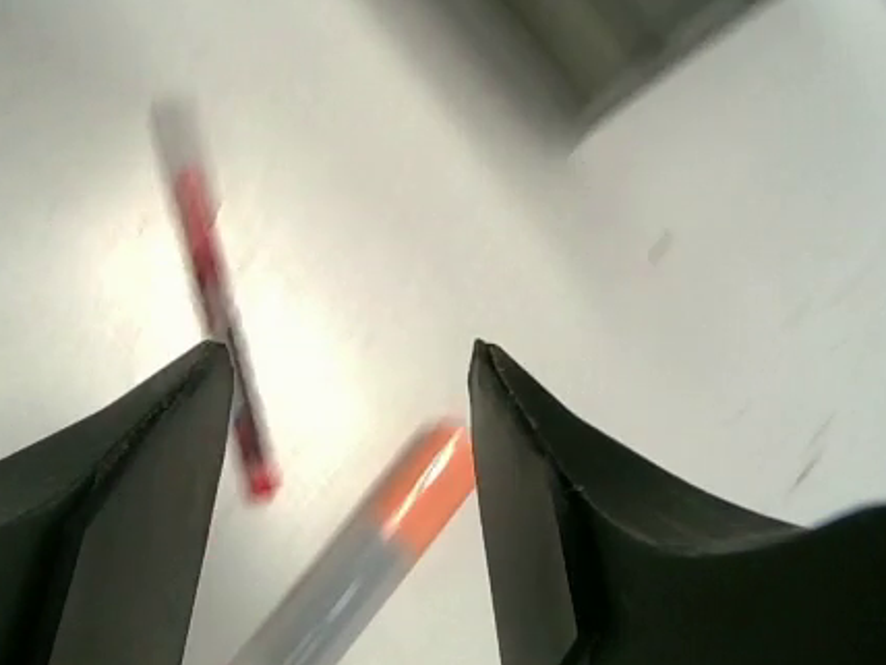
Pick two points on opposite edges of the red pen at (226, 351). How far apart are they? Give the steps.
Actual size ≈ 14.1 cm
Edge pixels: (169, 102), (261, 500)
Size in the image = √((261 - 169)² + (500 - 102)²) = 408 px
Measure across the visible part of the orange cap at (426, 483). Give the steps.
Actual size ≈ 2.5 cm
Edge pixels: (398, 462), (459, 508)
Size in the image = √((459 - 398)² + (508 - 462)²) = 76 px
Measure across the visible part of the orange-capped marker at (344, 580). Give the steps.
Actual size ≈ 2.6 cm
Edge pixels: (317, 558), (378, 607)
Size in the image = √((378 - 317)² + (607 - 558)²) = 78 px
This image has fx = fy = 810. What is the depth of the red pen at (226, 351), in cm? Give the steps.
Distance from the camera = focal length · actual size / size in the image = 810 · 14.1 / 408 = 28.0 cm
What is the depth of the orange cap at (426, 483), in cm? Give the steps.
Distance from the camera = focal length · actual size / size in the image = 810 · 2.5 / 76 = 26.6 cm
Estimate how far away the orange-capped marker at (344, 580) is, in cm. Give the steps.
Distance from the camera = focal length · actual size / size in the image = 810 · 2.6 / 78 = 27.0 cm
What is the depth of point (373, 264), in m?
0.297
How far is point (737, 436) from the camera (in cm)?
32.7
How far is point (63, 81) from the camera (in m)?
0.278
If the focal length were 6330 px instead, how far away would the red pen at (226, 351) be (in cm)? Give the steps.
Distance from the camera = focal length · actual size / size in the image = 6330 · 14.1 / 408 = 218.8 cm
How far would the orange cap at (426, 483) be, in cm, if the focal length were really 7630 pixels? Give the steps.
Distance from the camera = focal length · actual size / size in the image = 7630 · 2.5 / 76 = 251.0 cm
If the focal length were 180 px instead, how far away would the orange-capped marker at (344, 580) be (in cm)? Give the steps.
Distance from the camera = focal length · actual size / size in the image = 180 · 2.6 / 78 = 6.0 cm
